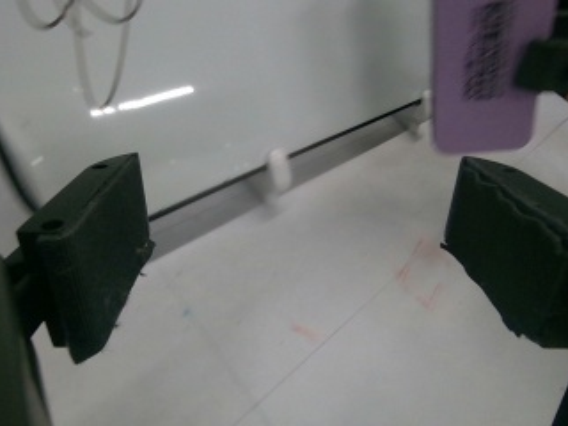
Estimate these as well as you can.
Input: So how far away from us is the point at x=378, y=135 in this picture, in inches? Return JSON.
Output: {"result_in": 12.2}
Input: Which is farther from the spot the photo was taken from, the point at x=194, y=123 or the point at x=421, y=119? Return JSON.
Output: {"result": "point at x=421, y=119"}
Input: does the point at x=68, y=291 exceed 1 in in distance from the camera
Return JSON.
Output: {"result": true}
Input: What's the depth of the point at x=61, y=55 in this frame, in inches? Return JSON.
Output: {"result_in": 5.1}
